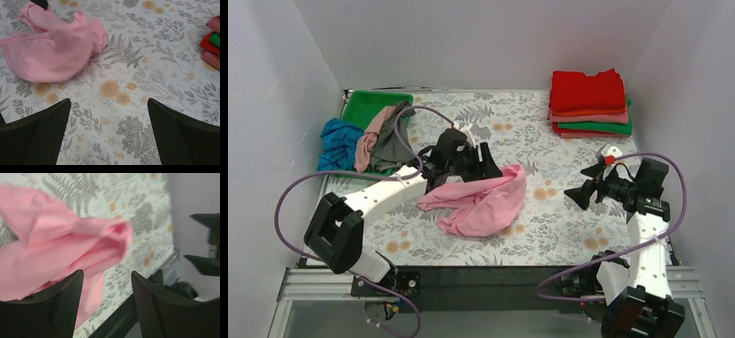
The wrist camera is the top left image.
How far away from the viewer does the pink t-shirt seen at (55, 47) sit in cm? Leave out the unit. 27.7
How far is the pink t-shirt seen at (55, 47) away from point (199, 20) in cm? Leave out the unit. 41.2
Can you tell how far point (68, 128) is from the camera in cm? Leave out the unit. 29.9
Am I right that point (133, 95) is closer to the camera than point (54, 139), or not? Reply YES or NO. NO
